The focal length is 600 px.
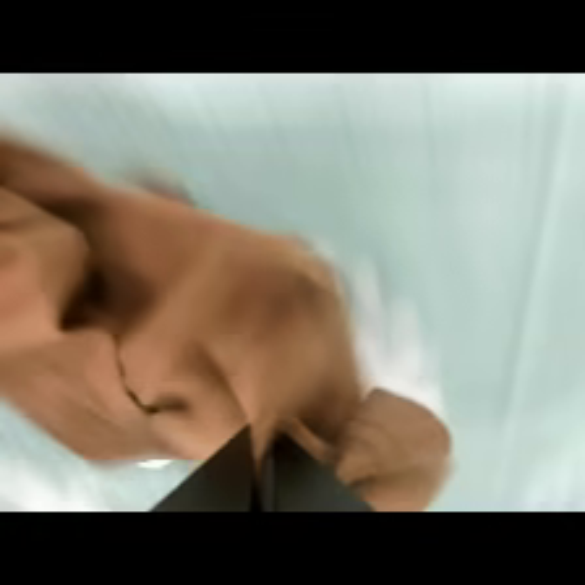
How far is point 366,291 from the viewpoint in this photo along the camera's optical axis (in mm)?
296

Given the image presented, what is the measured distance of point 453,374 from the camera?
287 millimetres

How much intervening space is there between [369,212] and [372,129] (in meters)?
0.04

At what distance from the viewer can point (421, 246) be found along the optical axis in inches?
10.74

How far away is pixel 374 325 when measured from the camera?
0.30m

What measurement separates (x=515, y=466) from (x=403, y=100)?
17.5cm

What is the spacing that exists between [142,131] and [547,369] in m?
0.25

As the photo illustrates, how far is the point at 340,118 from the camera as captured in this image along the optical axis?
271 millimetres

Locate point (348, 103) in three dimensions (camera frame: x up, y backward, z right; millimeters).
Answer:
(99, -266, 42)

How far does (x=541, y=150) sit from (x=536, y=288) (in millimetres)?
57

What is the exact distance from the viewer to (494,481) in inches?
11.43

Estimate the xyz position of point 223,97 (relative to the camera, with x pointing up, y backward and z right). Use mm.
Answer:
(115, -302, -15)

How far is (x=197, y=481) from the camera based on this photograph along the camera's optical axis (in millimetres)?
147

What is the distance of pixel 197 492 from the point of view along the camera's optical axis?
5.53 inches

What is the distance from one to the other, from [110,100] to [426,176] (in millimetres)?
193

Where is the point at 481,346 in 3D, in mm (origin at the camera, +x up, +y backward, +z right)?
(-10, -274, 104)

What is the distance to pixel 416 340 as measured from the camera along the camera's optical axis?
0.29 metres
